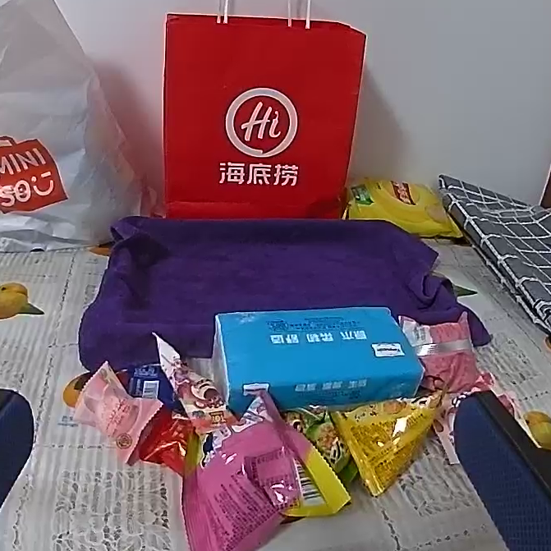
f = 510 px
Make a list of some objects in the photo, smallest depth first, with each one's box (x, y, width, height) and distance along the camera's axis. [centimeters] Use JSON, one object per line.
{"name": "yellow snack bag", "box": [332, 393, 111, 103], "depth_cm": 33.7}
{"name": "pink snack bag", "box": [154, 333, 82, 103], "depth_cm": 34.8}
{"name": "pink snack bag", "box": [73, 363, 90, 101], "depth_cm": 35.2}
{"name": "blue tissue pack", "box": [214, 307, 210, 109], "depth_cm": 37.3}
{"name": "pink snack bag", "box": [400, 315, 92, 87], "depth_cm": 40.3}
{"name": "purple towel", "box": [79, 217, 387, 154], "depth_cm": 55.1}
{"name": "yellow snack bag", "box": [345, 179, 116, 60], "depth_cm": 68.3}

